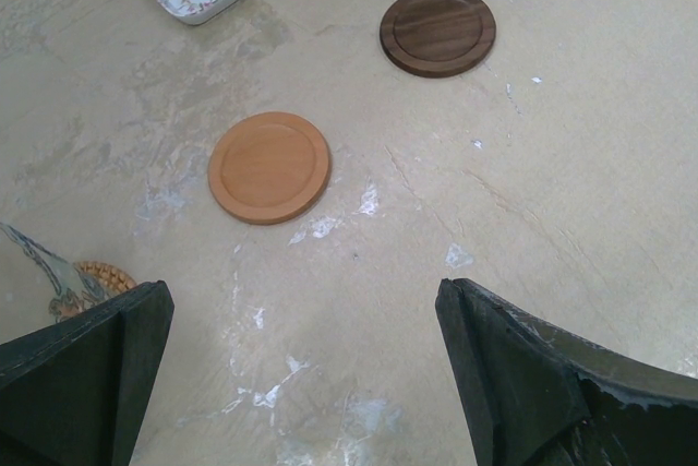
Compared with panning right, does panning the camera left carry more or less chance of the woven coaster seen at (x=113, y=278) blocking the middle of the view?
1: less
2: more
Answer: 2
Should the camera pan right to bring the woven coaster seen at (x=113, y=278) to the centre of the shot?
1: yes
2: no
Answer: 2
